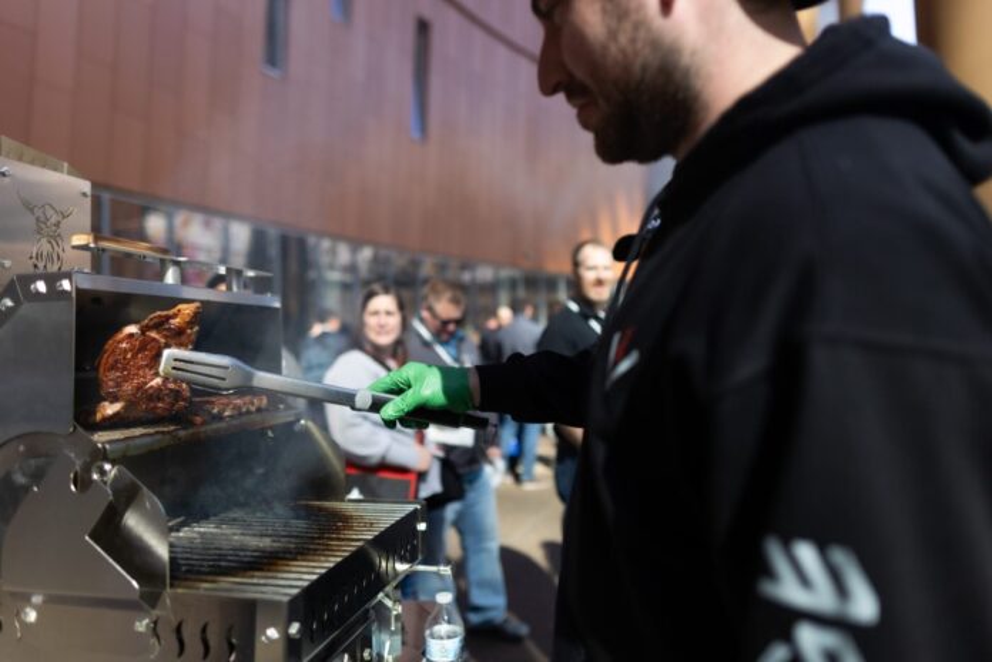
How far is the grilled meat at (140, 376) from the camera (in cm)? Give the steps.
Edge pixels: (156, 311), (156, 422)
Physical size ≈ 28.6 cm
Size in the image = 422 - 311 = 111 px
Focal length ≈ 700 px
Depth = focal length · physical size / size in the image = 700 · 28.6 / 111 = 180.4 cm
